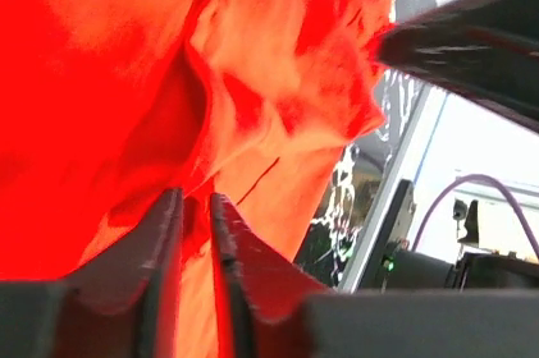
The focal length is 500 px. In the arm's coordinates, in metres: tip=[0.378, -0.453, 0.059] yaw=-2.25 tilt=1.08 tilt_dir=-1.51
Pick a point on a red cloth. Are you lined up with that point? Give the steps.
Red cloth: at (155, 14)
Going straight down, the gripper lands at: (129, 181)
Error right in the image ≈ 0.014 m
Error up in the image ≈ 0.053 m
Image right, in the arm's axes = (cos(yaw), sin(yaw)) = (cos(-2.25), sin(-2.25)) = (-0.628, -0.778)
Image up, in the arm's axes = (-sin(yaw), cos(yaw)) = (0.778, -0.628)
Move = error right × image right + error up × image up = 0.014 × (-0.628, -0.778) + 0.053 × (0.778, -0.628) = (0.032, -0.044) m
New position = tip + move = (0.378, -0.453) + (0.032, -0.044) = (0.410, -0.497) m
Length of the move = √(0.032² + (-0.044)²) = 0.054 m
Lined up (within 0.02 m)? 0.054 ≥ 0.02, so no
